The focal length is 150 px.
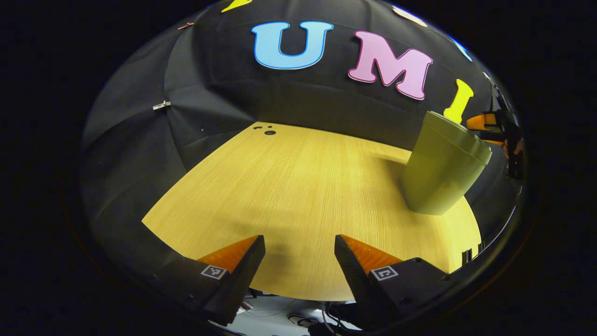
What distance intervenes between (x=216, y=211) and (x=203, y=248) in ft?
0.36

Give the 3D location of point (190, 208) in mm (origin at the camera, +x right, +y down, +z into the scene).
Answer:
(-268, 103, 285)

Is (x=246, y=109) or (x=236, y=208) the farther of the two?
(x=246, y=109)

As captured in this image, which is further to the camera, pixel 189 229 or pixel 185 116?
pixel 185 116

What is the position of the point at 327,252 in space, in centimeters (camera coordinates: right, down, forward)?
(5.5, 17.8, 24.6)

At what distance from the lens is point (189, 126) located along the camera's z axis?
1.854 ft

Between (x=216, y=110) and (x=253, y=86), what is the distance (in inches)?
9.37

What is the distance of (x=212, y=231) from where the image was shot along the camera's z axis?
0.827ft

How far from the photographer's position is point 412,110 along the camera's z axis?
437 mm

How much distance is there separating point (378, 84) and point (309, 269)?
2.282ft

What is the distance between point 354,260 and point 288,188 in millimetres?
301

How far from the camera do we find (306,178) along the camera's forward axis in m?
0.42

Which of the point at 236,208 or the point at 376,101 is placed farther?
the point at 376,101

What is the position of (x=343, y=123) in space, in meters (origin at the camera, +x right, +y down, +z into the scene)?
(0.203, -0.249, 0.627)

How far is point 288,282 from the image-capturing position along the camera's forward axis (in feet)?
0.62

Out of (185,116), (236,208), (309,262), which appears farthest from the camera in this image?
(185,116)

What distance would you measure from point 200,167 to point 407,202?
0.67 metres

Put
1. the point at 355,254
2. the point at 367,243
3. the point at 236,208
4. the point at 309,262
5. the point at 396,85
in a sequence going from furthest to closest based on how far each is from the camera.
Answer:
the point at 396,85
the point at 236,208
the point at 367,243
the point at 309,262
the point at 355,254

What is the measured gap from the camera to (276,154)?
510mm

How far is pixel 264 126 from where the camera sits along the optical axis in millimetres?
706

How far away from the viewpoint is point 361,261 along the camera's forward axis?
0.09 m

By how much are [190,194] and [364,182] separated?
1.647 ft

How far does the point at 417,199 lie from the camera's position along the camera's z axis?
1.035 feet
